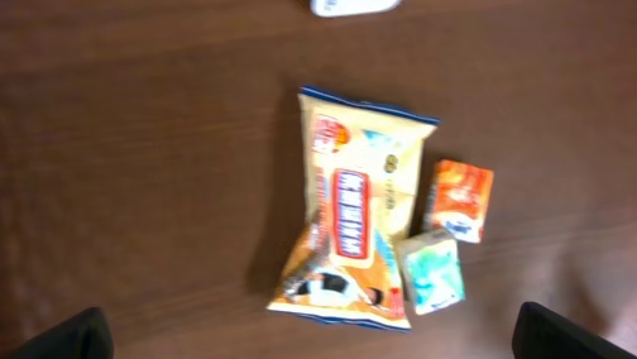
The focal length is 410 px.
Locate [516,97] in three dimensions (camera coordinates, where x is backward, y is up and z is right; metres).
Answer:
(-0.449, 0.089, 0.216)

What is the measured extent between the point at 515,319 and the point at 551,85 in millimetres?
259

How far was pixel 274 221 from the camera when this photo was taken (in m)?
0.41

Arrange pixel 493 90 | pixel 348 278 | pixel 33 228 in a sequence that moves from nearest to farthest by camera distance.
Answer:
pixel 348 278 < pixel 33 228 < pixel 493 90

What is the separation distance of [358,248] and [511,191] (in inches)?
7.43

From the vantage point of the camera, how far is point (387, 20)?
0.44 meters

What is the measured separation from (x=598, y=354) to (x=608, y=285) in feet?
1.56

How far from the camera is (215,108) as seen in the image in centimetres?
41.3

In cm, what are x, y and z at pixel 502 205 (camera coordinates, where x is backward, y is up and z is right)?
(-44.1, -2.8, 19.7)

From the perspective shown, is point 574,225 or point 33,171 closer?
point 33,171

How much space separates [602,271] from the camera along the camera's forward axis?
450mm

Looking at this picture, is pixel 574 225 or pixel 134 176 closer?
pixel 134 176

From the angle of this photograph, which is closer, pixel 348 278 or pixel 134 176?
pixel 348 278

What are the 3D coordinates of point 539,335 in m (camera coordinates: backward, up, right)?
(-0.085, -0.033, 0.046)

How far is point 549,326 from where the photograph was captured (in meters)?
0.08

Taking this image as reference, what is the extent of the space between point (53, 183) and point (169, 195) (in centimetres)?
11.1

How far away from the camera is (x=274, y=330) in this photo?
40.7 cm

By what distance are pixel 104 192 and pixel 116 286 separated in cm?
9.2

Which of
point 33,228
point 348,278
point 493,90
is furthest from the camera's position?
point 493,90

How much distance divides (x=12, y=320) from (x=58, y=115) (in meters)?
0.20

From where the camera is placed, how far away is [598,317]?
446 mm

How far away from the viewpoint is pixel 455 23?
446 mm

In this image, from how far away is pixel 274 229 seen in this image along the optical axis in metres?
0.41
